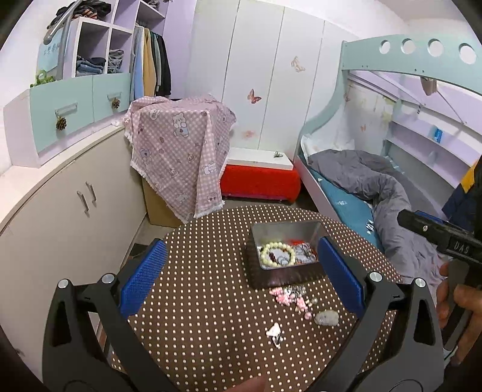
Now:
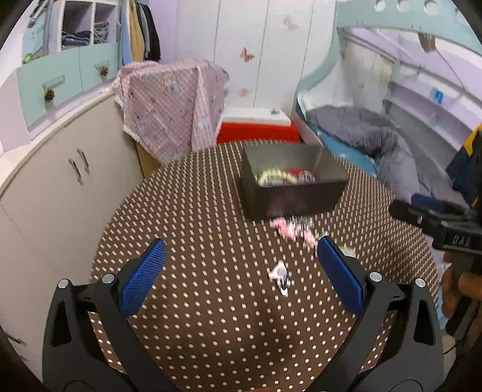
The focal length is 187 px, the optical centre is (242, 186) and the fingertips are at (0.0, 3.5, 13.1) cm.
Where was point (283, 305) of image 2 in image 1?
[276, 354]
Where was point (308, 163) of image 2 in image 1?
[306, 235]
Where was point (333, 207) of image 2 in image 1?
[324, 275]
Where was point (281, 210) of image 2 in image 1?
[280, 280]
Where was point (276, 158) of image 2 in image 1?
[278, 232]
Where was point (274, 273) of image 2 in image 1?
[270, 332]
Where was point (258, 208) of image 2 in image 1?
[261, 279]
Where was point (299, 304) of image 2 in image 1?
[289, 354]
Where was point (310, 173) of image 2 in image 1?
[307, 244]
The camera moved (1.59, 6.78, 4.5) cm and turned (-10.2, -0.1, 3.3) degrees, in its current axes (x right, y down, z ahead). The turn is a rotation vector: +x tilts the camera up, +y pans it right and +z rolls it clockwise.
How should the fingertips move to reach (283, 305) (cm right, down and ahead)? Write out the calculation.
In image 1: (276, 354)
Lens distortion: too large to triangulate
Estimated depth ≈ 16.5 cm
Right of the camera ≈ 4.4 cm
Down from the camera ≈ 12.6 cm
Offset = (right, down, depth) - fingertips = (4.4, 12.6, 16.5) - (0.0, 3.5, 13.1) = (4.4, 9.1, 3.4) cm
Between the fingers? no
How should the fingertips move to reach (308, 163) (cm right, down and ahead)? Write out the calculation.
In image 1: (306, 235)
Lens distortion: too large to triangulate
Estimated depth ≈ 31.9 cm
Right of the camera ≈ 12.0 cm
Down from the camera ≈ -4.1 cm
Offset = (right, down, depth) - fingertips = (12.0, -4.1, 31.9) - (0.0, 3.5, 13.1) = (12.0, -7.6, 18.8) cm
Between the fingers? no
